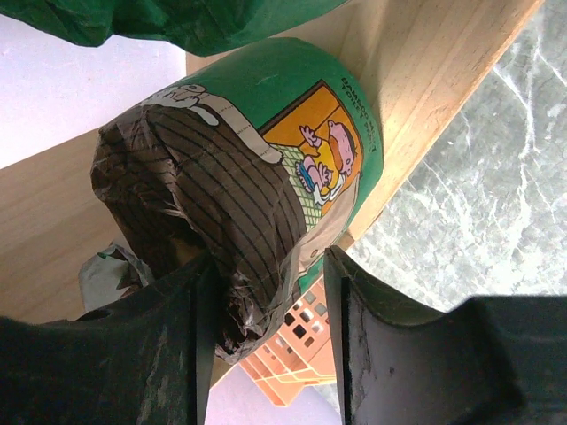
The brown-ended green roll at (266, 124) has a depth from the camera of five inches.
